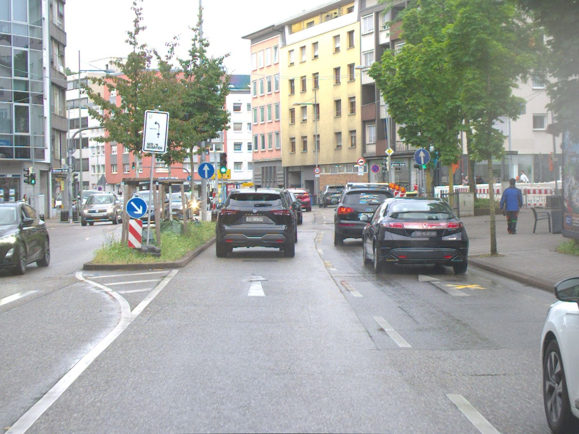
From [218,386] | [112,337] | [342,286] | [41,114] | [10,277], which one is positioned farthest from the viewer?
[41,114]

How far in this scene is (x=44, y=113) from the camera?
205 ft

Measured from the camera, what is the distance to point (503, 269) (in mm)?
23762

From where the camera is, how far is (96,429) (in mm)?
7977

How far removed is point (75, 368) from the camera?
1071cm

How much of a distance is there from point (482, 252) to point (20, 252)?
34.2ft

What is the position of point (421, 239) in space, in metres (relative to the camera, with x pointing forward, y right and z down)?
(22.82, 2.43, 0.42)

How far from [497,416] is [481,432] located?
0.55 metres

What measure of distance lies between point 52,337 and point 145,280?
25.6 feet

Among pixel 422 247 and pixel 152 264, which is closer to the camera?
pixel 422 247

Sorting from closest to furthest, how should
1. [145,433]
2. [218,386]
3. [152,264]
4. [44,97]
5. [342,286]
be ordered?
[145,433] < [218,386] < [342,286] < [152,264] < [44,97]

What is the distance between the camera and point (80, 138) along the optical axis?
226ft

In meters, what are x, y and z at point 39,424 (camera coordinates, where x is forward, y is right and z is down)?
(8.06, -1.63, 1.34)

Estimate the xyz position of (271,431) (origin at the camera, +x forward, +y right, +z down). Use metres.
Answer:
(7.98, -0.11, 1.37)

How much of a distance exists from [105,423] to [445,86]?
30.0m

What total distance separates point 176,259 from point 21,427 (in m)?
16.5

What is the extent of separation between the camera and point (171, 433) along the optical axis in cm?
778

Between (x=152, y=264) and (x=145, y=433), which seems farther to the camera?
(x=152, y=264)

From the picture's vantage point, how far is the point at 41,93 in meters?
68.0

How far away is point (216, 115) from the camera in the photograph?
3269 cm

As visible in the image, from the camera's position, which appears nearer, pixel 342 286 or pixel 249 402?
pixel 249 402

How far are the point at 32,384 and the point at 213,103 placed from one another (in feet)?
99.5

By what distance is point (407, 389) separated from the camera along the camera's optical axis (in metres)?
9.70
